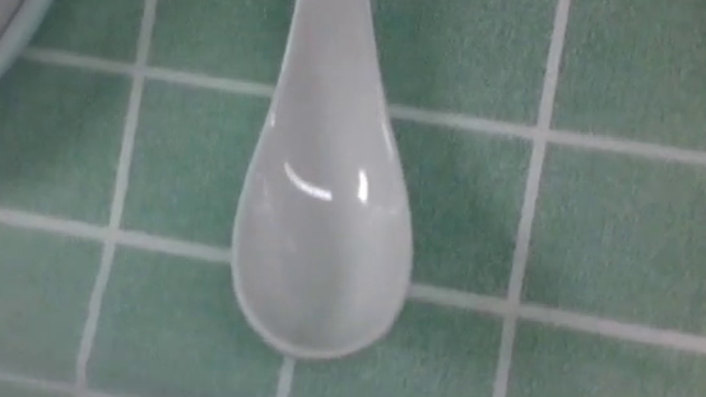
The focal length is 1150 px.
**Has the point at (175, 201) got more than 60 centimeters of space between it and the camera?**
nope

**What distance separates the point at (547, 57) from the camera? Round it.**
26 centimeters from the camera.

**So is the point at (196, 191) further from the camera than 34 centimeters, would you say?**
nope

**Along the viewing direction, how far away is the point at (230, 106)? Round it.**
Somewhere near 27 centimeters.

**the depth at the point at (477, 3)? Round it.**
It's about 26 centimeters away.

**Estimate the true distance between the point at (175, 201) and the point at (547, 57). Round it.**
It's about 9 centimeters.

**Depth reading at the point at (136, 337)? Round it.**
Its depth is about 27 centimeters.

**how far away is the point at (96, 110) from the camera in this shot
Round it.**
Approximately 27 centimeters.

